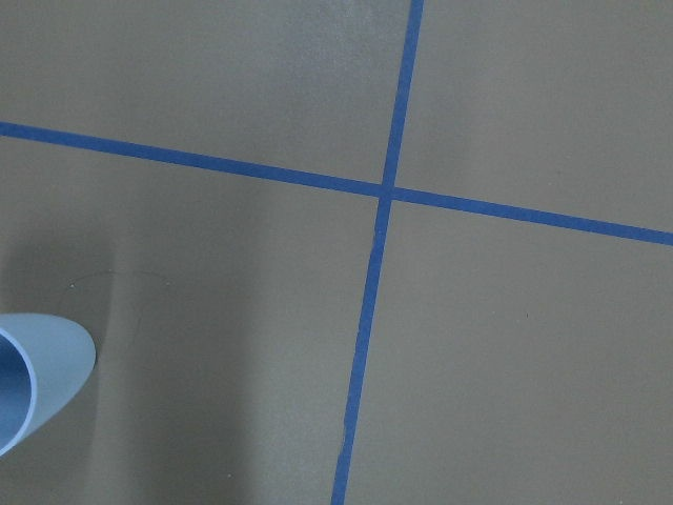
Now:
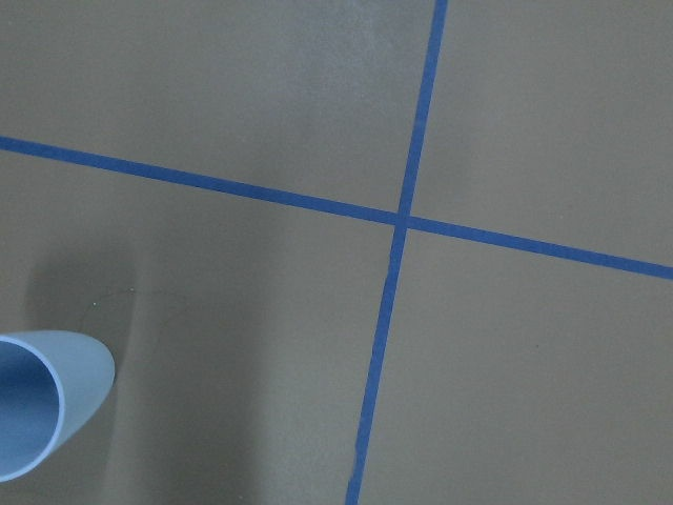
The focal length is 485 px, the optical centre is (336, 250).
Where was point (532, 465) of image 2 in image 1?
[469, 366]
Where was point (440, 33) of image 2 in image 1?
out of view
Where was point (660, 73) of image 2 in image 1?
out of view
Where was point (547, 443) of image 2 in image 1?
[482, 343]
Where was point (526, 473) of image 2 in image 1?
[464, 375]
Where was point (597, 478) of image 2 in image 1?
[532, 369]
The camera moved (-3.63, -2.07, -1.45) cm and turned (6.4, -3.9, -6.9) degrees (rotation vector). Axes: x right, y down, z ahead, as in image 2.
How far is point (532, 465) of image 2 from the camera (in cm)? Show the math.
Match in image 1: (469, 366)
Lens distortion: small
Corrected for the turn = (469, 366) rotated by (-6.4, 3.9, 6.9) degrees = (491, 446)
Parallax in x = 491 - 532 = -41 px
Pixels from centre = 491 - 336 = 155 px
Depth = (focal length · move right - pixels from centre · move ahead) / parallax = (485 · (-3.63) - 155 · (-1.45)) / (-41) = (-1760.55 - (-224.75)) / (-41) = -1535.8 / (-41) = 37.5 cm
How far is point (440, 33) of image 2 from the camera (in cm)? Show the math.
Match in image 1: out of view, so can't triangulate
Depth by eye ≈ 40.5 cm
